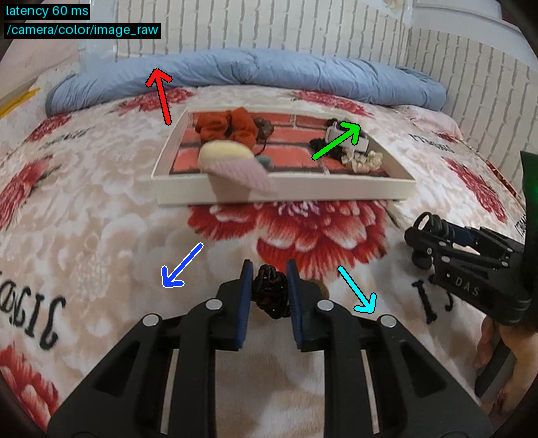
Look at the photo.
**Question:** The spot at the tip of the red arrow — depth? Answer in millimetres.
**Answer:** 542

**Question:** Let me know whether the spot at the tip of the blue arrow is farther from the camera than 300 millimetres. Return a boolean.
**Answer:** False

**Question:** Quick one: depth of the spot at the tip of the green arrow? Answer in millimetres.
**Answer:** 364

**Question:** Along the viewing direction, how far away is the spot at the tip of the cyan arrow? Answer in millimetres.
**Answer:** 140

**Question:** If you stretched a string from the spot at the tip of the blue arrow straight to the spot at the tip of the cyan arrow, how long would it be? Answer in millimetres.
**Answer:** 163

